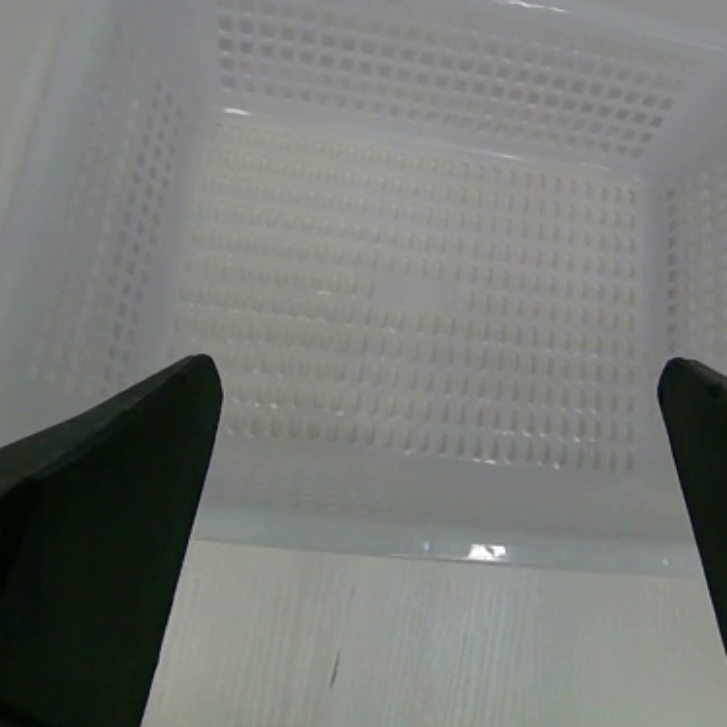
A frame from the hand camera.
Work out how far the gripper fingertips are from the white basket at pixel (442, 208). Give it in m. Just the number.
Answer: 0.298
